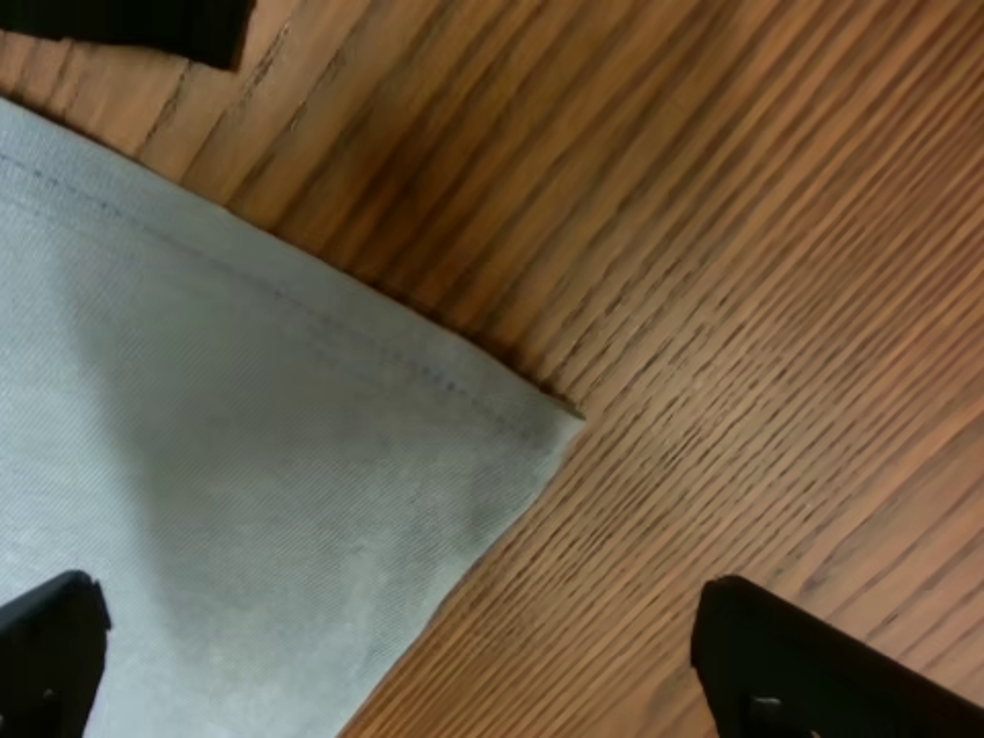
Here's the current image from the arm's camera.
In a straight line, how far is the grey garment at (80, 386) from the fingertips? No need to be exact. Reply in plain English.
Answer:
Approximately 77 millimetres.
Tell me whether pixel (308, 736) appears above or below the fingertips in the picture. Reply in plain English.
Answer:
In the picture, pixel (308, 736) is below the fingertips.
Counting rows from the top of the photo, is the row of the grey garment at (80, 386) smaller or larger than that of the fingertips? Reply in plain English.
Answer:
The row number is smaller for the grey garment at (80, 386).
